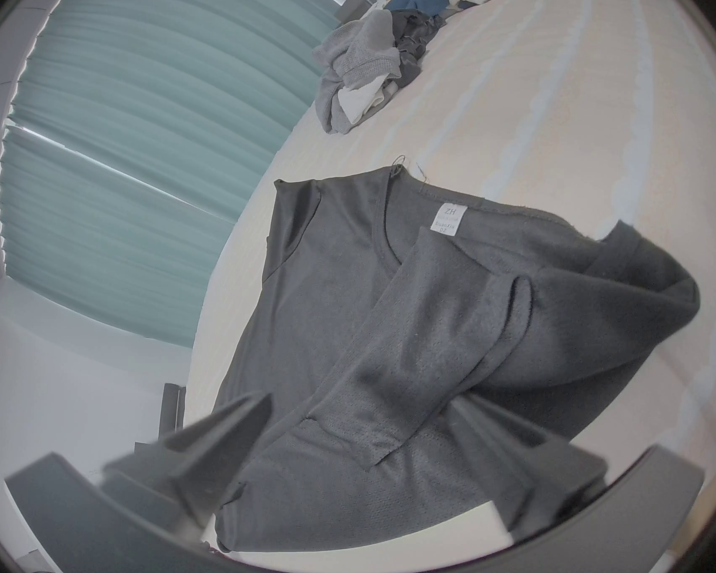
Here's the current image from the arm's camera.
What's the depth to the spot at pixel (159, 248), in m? about 1.316m
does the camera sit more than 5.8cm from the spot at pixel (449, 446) yes
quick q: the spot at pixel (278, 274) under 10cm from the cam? no
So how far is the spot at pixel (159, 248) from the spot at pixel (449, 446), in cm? about 206.6cm
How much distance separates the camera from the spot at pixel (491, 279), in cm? about 9.6cm
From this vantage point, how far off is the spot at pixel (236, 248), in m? about 0.767m
